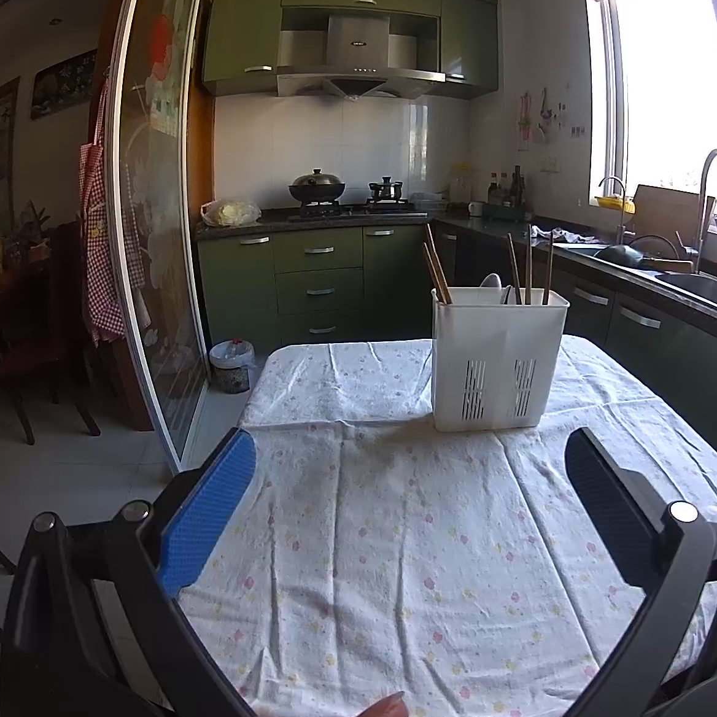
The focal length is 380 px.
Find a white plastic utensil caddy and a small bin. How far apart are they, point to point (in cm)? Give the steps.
White plastic utensil caddy: at (496, 353), depth ≈ 38.7 cm
Small bin: at (233, 359), depth ≈ 170.7 cm
Offset across the image ≈ 95.9 cm
Depth offset = 170.7 − 38.7 = 132.0 cm
Distance = √(offset across the image² + depth offset²) = √(95.9² + 132.0²) = 163.2 cm
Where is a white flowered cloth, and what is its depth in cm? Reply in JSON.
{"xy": [387, 553], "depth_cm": 26.9}
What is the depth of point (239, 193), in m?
2.101
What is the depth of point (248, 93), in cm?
187.0
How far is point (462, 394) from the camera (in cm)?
40.5
